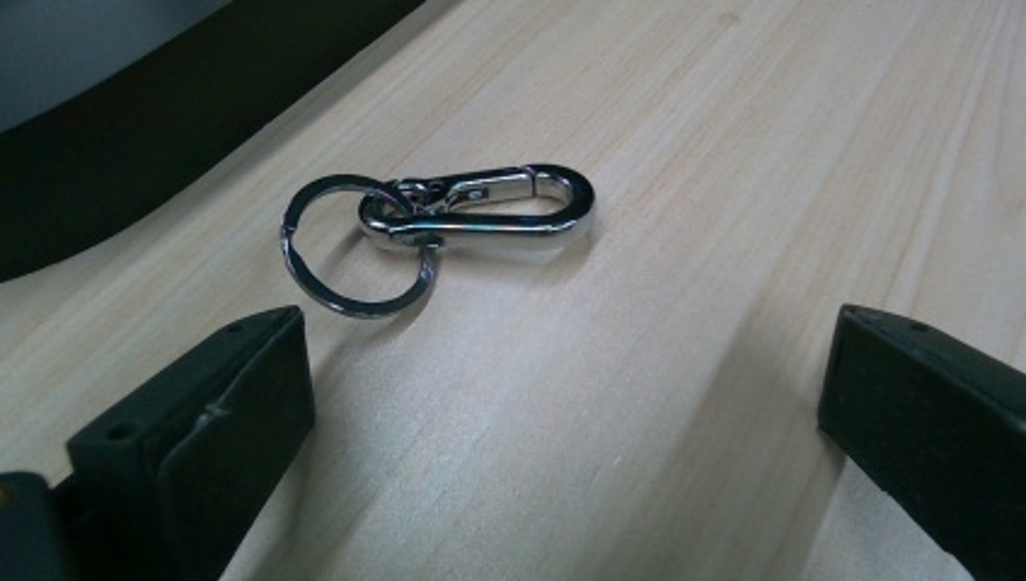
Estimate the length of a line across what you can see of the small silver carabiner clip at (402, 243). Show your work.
Actual size: about 5.8 cm
Endpoints: (281, 250), (576, 235)
Size in the image = sqrt((576 - 281)^2 + (250 - 235)^2) = 295 px
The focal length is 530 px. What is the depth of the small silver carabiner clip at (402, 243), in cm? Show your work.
Depth = focal length * actual size / size in the image = 530 * 5.8 / 295 = 10.4 cm
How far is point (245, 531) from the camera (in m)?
0.07
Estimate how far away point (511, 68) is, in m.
0.14
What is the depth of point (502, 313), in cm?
10.6
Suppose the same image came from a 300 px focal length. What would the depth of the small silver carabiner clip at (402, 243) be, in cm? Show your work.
Depth = focal length * actual size / size in the image = 300 * 5.8 / 295 = 5.9 cm
